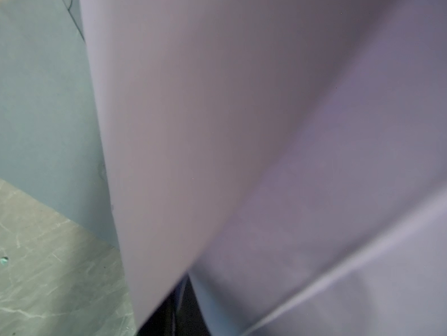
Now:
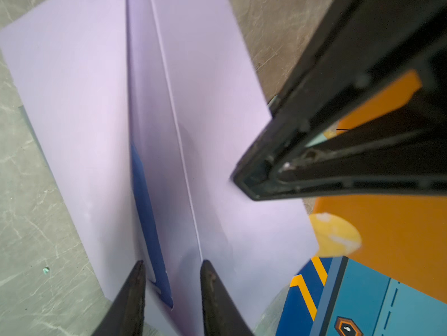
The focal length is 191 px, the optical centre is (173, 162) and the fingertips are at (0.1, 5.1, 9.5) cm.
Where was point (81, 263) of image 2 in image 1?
[48, 251]
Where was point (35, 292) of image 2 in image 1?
out of view
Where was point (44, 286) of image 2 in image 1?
[1, 275]
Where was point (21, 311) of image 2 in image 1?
out of view
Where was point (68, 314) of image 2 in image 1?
[30, 298]
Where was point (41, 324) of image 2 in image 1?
out of view
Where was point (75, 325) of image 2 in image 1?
[37, 307]
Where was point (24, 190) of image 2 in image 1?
out of view
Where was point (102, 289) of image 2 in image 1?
[69, 274]
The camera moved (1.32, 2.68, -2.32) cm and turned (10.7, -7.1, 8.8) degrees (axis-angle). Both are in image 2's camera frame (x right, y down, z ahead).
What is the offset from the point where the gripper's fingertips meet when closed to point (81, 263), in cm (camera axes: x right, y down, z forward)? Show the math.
In image 1: (48, 251)
Lens distortion: small
With the camera's turn undone = (48, 251) rotated by (-10.7, 7.1, -8.8) degrees = (85, 309)
Shift in y = 309 - 263 = 46 px
Pixels from centre = 309 - 162 = 147 px
Depth = (focal length × move down - pixels from centre × move ahead) / shift = (191 × 2.68 - 147 × (-2.32)) / 46 = (511.88 - (-341.04)) / 46 = 852.92 / 46 = 18.5 cm
Right of the camera ≈ -8.9 cm
Down from the camera ≈ 9.1 cm
From the fingertips = (right, down, depth) - fingertips = (-8.9, 9.1, 18.5) - (0.1, 5.1, 9.5) = (-9.0, 4.0, 9.0) cm
Is that point where the fingertips would close? no
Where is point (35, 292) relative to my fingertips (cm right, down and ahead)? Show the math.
In image 1: out of view, so can't triangulate
Estimated depth ≈ 16.4 cm
Right of the camera ≈ -11.9 cm
Down from the camera ≈ 10.4 cm
From the fingertips = (right, down, depth) - fingertips = (-11.9, 10.4, 16.4) - (0.1, 5.1, 9.5) = (-12.0, 5.3, 6.9) cm
Is that point where the fingertips would close? no
